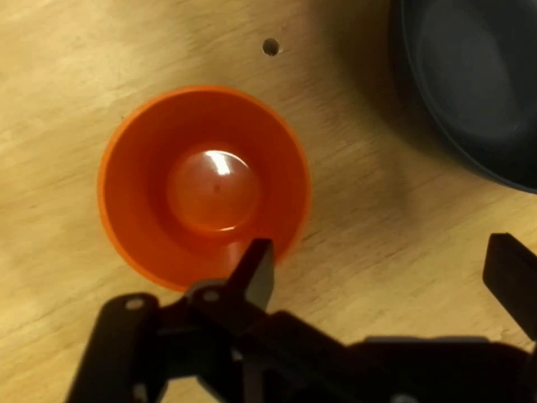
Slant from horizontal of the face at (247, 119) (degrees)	66
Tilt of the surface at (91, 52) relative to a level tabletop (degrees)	0
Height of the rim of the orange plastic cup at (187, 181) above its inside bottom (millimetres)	44
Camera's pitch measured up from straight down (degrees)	5
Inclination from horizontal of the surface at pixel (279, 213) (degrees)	66
